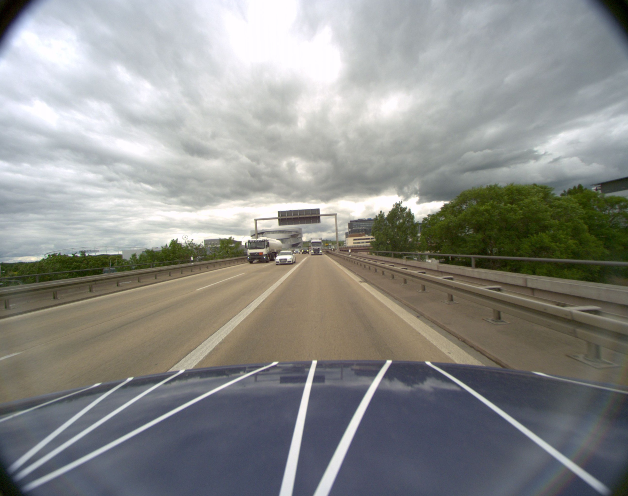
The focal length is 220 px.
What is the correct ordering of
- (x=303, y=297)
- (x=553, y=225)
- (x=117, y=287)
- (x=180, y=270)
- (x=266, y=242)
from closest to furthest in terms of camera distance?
(x=303, y=297) < (x=117, y=287) < (x=180, y=270) < (x=266, y=242) < (x=553, y=225)

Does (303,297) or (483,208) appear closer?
(303,297)

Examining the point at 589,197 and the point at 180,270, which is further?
the point at 589,197

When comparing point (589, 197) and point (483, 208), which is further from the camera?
point (589, 197)

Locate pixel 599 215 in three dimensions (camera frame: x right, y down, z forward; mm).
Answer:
(50508, -6242, 39169)

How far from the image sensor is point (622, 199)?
4009cm

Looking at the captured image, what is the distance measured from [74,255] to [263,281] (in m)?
49.3

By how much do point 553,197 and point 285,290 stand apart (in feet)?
178

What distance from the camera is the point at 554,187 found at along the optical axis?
38847 mm

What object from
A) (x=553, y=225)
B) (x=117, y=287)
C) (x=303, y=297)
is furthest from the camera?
(x=553, y=225)

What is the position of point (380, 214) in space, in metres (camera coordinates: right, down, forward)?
(11.32, -6.29, 38.30)

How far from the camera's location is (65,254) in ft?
126

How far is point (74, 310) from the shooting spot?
749 centimetres

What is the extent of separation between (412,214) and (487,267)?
852 inches

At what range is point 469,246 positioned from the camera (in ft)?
127

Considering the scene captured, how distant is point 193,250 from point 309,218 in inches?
769

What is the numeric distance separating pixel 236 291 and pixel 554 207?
52.1 m

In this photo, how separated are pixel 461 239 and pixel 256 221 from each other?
3901 centimetres

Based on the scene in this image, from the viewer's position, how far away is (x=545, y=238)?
3245 centimetres

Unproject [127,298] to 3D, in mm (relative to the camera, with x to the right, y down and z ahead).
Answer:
(-7778, 2004, 9124)

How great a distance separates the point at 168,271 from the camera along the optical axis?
14618mm

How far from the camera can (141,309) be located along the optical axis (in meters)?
7.24

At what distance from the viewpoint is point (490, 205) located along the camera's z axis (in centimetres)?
3670
